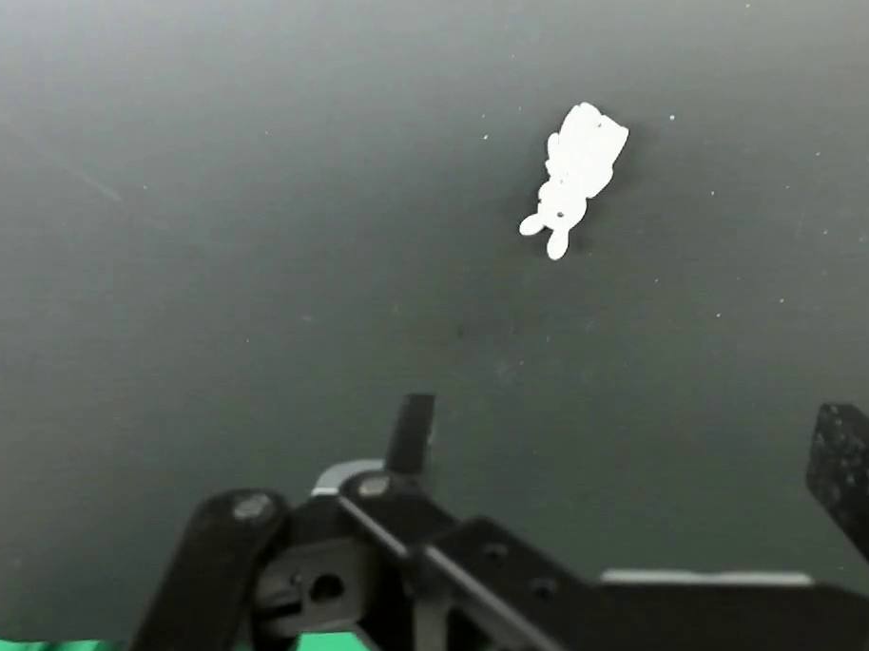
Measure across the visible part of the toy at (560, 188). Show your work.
Actual size ≈ 9.3 cm
Opposite edges: (532, 234), (606, 116)
Size in the image = √((606 - 532)² + (234 - 116)²) = 139 px
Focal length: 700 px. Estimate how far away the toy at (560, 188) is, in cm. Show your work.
Depth = focal length · actual size / size in the image = 700 · 9.3 / 139 = 46.8 cm
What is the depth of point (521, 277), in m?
0.509
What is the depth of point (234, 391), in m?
0.562
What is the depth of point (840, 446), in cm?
14.7
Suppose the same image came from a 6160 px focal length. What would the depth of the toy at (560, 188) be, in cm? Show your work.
Depth = focal length · actual size / size in the image = 6160 · 9.3 / 139 = 412.1 cm
